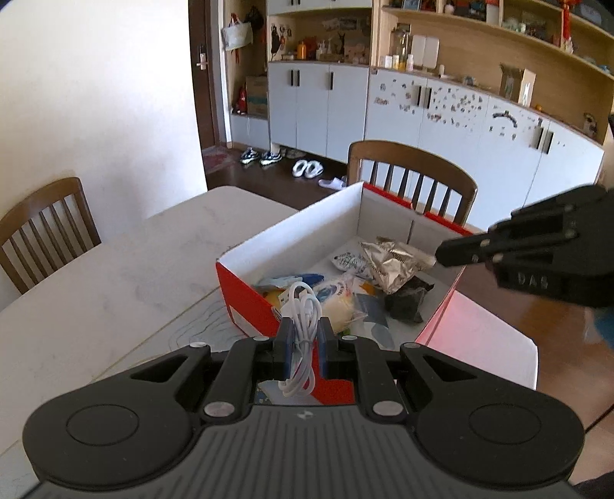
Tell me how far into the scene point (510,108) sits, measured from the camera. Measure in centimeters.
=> 116.3 cm
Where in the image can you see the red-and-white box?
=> (292,230)
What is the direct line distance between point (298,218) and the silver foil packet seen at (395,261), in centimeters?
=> 14.0 cm
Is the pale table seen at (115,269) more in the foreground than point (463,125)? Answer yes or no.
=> yes
